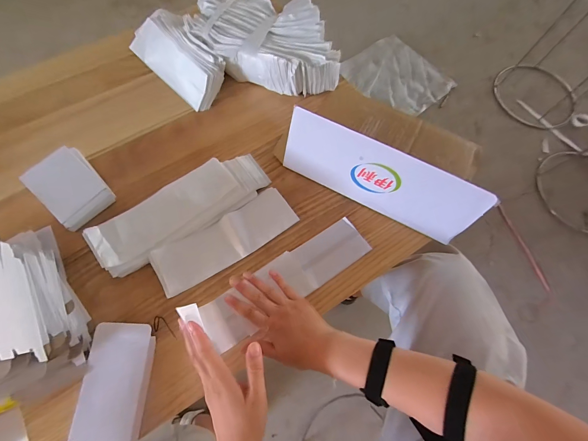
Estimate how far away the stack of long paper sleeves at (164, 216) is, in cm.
51.0
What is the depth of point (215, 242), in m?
0.50
